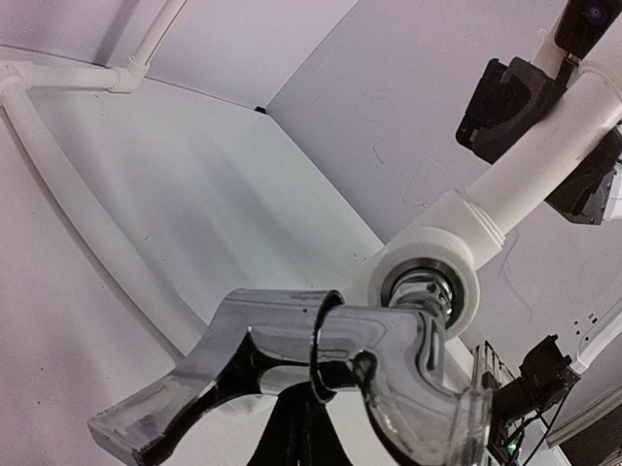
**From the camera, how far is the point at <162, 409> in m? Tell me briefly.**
Roughly 0.061 meters.

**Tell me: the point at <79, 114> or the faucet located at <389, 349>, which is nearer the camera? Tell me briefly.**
The faucet located at <389, 349>, by the look of it.

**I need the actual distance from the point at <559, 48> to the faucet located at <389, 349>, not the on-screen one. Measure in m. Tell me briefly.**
Roughly 0.205 meters in a straight line.

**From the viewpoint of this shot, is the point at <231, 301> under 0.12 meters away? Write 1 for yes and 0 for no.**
1

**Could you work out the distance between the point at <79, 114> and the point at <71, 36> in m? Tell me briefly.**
Around 0.197 meters, point to point.

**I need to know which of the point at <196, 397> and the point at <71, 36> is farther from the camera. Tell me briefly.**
The point at <71, 36>.

